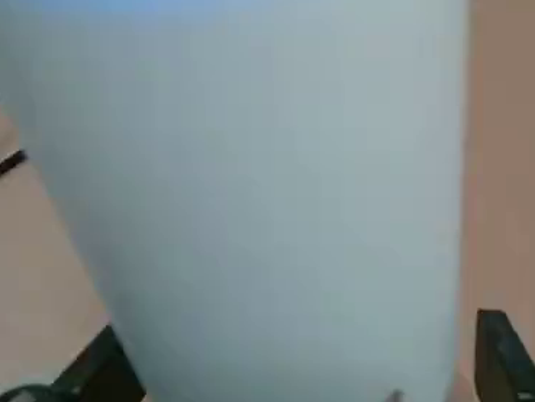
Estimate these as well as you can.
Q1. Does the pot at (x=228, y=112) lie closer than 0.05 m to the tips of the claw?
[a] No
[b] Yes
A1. a

